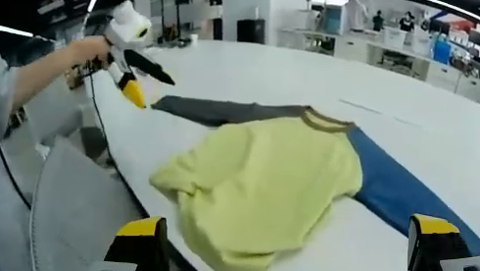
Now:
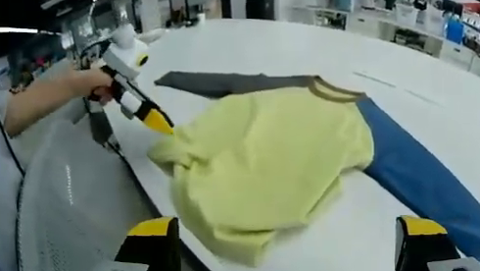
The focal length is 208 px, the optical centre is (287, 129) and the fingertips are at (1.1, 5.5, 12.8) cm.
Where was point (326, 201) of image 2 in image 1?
[319, 225]
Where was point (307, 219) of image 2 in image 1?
[303, 242]
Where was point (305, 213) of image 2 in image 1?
[301, 237]
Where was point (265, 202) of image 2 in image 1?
[266, 228]
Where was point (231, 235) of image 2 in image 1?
[237, 258]
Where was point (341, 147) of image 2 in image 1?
[332, 176]
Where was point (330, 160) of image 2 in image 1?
[322, 188]
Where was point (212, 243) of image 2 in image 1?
[220, 267]
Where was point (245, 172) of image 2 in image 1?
[245, 200]
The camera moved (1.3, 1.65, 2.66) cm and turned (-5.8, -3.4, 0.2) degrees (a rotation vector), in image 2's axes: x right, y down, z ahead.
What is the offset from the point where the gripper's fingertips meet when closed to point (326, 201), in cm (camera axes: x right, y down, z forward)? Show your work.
Match in image 1: (319, 225)
Lens distortion: small
With the camera's turn undone = (319, 225) rotated by (5.8, 3.4, -0.2) degrees = (331, 201)
Disparity in x = 331 - 326 = 5 px, too small to triangulate
Depth by eye ~ 24.4 cm
Right of the camera ~ 4.8 cm
Down from the camera ~ 8.8 cm
Offset = (right, down, depth) - fingertips = (4.8, 8.8, 24.4) - (1.1, 5.5, 12.8) = (3.7, 3.3, 11.6) cm
Is that point where the fingertips would close? no
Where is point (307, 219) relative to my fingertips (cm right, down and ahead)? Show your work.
Match in image 1: (303, 242)
Lens distortion: too large to triangulate
Depth by eye ~ 21.7 cm
Right of the camera ~ 2.2 cm
Down from the camera ~ 10.0 cm
Offset = (right, down, depth) - fingertips = (2.2, 10.0, 21.7) - (1.1, 5.5, 12.8) = (1.1, 4.5, 8.9) cm
Is that point where the fingertips would close? no
